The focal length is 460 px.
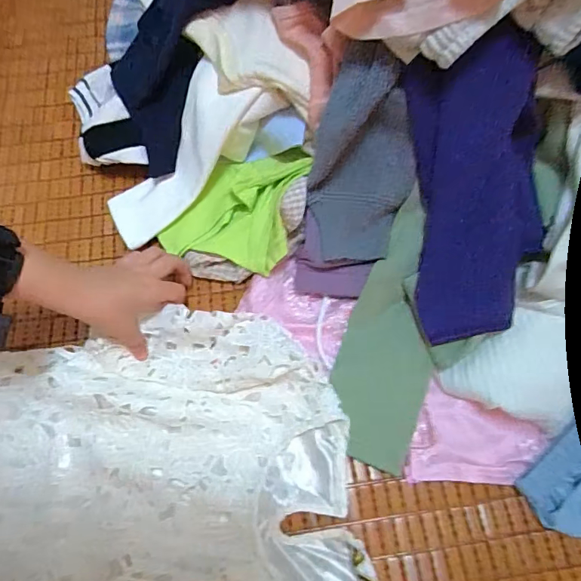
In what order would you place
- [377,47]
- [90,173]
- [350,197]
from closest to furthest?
[377,47] → [350,197] → [90,173]

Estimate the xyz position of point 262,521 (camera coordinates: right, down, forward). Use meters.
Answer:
(-0.025, 0.212, 0.421)

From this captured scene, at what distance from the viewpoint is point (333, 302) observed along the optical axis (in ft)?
1.68

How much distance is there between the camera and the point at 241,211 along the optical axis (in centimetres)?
53.6

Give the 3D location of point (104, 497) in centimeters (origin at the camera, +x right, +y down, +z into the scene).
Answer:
(-17.9, 20.0, 44.2)

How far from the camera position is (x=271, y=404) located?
470mm

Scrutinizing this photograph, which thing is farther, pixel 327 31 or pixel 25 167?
pixel 25 167

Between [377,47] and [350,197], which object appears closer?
[377,47]

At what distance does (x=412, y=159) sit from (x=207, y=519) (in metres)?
0.40

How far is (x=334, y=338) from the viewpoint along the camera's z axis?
0.50 m

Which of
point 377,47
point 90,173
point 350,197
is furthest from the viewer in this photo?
point 90,173

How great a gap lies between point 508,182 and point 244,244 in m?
0.28

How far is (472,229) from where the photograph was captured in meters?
0.47

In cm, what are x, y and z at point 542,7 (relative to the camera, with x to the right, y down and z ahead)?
(20.0, -22.6, 36.5)

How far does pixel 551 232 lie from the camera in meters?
0.45

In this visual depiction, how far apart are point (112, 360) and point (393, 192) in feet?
1.12

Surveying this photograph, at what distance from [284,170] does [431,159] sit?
157 mm

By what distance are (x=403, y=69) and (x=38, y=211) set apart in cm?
45.7

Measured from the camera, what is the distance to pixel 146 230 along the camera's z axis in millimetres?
544

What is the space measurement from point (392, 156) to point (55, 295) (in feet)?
1.12

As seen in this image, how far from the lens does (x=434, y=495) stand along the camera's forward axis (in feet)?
1.46

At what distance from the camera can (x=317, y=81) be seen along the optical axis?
0.46 m

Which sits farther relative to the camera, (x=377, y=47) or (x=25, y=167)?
(x=25, y=167)
